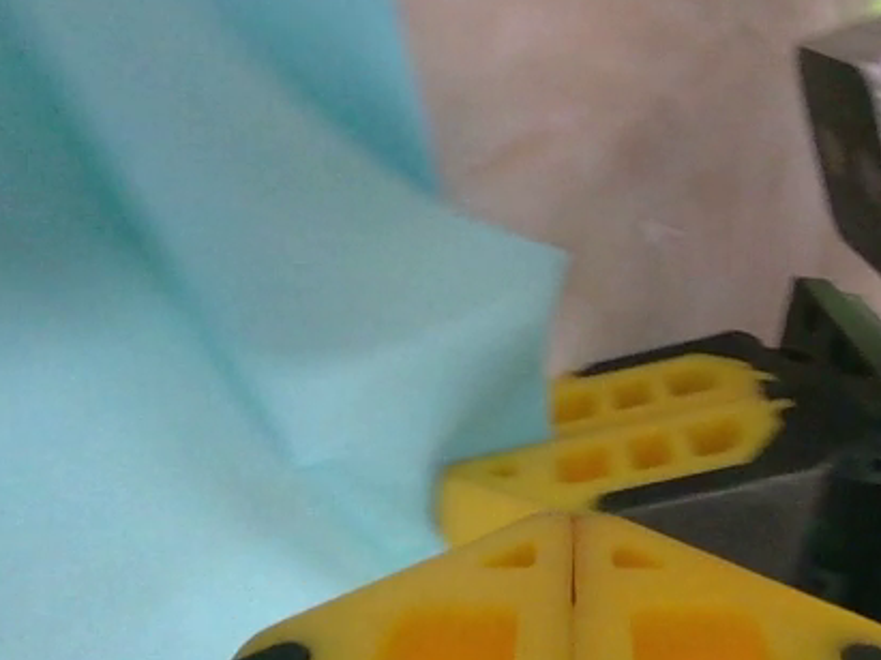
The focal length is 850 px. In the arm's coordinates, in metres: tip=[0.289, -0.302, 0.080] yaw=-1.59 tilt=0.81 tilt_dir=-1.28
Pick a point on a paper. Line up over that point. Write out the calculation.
Paper: at (202, 339)
Spot straight below the gripper: (296, 391)
Error right in the image ≈ -0.014 m
Error up in the image ≈ 0.012 m
Image right, in the arm's axes = (cos(yaw), sin(yaw)) = (cos(-1.59), sin(-1.59)) = (-0.019, -1.000)
Image up, in the arm's axes = (-sin(yaw), cos(yaw)) = (1.000, -0.019)
Move = error right × image right + error up × image up = -0.014 × (-0.019, -1.000) + 0.012 × (1.000, -0.019) = (0.012, 0.014) m
Goal = tip + move = (0.289, -0.302) + (0.012, 0.014) = (0.301, -0.288) m
Distance to move = √(0.012² + 0.014²) = 0.018 m
Lined up before moving (within 0.02 m)? 0.018 < 0.02, so yes
